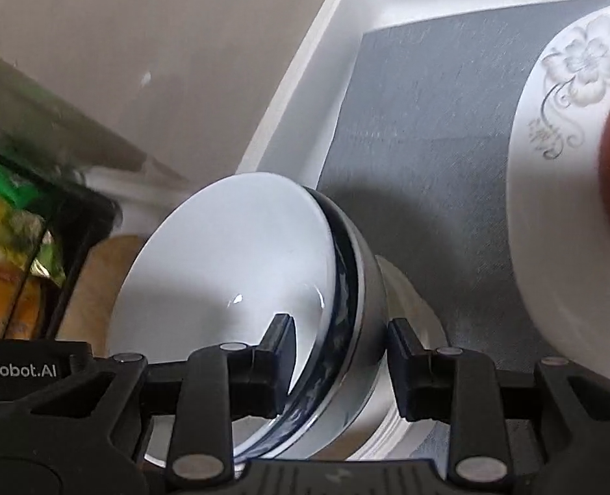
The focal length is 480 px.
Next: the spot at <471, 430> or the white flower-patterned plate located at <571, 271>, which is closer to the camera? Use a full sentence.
Between the spot at <471, 430> and the white flower-patterned plate located at <571, 271>, the one closer to the camera is the spot at <471, 430>.

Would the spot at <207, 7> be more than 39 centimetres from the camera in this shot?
nope

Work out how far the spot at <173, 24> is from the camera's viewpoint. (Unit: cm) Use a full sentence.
Measured from the camera, the spot at <173, 24> is 27.6 centimetres away.

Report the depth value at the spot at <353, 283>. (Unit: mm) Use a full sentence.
The estimated depth of the spot at <353, 283> from the camera is 143 millimetres.

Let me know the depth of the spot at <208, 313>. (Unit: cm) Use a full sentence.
The camera is separated from the spot at <208, 313> by 20.6 centimetres.

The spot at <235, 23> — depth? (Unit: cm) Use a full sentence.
From where the picture was taken, the spot at <235, 23> is about 30.6 centimetres away.

